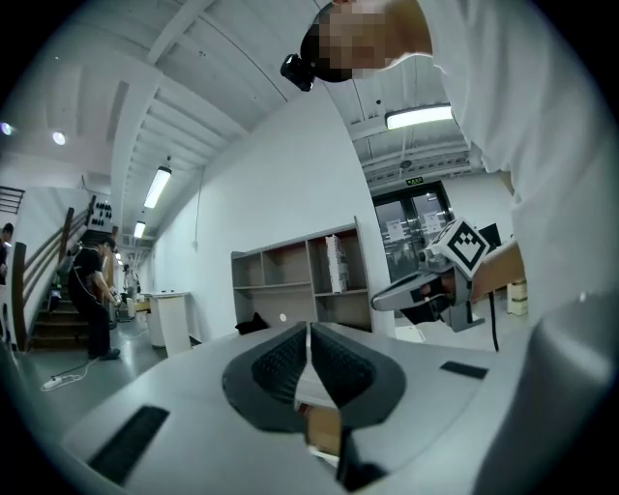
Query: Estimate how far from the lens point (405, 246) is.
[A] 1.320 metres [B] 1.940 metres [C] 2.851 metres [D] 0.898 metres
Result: [C]
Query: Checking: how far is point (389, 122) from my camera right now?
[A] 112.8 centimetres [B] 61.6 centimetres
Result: [A]
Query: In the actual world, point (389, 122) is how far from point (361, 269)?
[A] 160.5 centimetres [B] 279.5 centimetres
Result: [A]
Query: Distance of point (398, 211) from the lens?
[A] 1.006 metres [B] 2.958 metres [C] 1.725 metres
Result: [B]
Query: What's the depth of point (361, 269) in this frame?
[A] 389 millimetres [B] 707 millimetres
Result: [B]
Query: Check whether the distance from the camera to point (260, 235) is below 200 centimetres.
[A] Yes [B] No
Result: [A]
